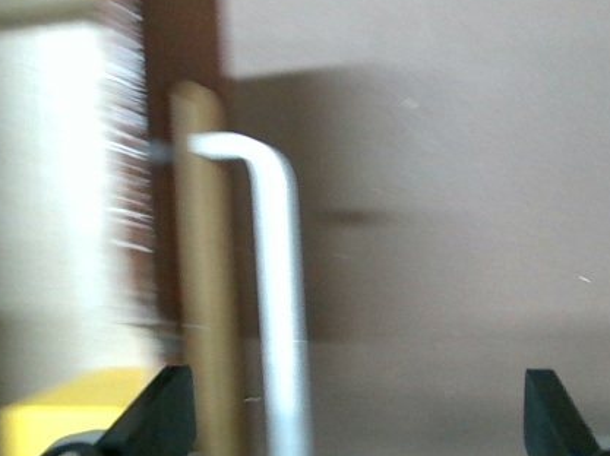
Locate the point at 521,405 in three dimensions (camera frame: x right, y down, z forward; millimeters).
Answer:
(127, 104, 328)

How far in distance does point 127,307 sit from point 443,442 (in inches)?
9.18

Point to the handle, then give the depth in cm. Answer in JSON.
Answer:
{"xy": [275, 320], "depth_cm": 21.4}

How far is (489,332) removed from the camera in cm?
33.1

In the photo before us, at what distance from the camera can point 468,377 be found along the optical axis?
1.104 feet

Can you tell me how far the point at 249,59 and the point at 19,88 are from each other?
0.136m

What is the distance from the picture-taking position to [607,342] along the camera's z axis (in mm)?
310

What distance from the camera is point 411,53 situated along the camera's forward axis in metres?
0.332

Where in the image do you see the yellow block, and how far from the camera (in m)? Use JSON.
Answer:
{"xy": [68, 417], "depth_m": 0.219}

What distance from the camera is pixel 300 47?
0.353 m

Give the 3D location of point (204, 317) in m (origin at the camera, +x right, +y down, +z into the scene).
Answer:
(-0.036, 0.032, 0.209)

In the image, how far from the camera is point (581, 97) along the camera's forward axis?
0.304 metres

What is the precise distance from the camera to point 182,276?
202 millimetres

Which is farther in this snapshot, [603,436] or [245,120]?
[245,120]

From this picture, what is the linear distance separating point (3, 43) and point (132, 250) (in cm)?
16.4

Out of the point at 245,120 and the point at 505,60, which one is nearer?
the point at 505,60

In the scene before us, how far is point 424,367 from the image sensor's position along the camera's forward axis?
0.344 m

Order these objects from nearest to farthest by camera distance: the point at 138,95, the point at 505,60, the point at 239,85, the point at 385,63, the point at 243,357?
the point at 138,95, the point at 243,357, the point at 505,60, the point at 385,63, the point at 239,85

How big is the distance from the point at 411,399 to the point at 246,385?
0.153m
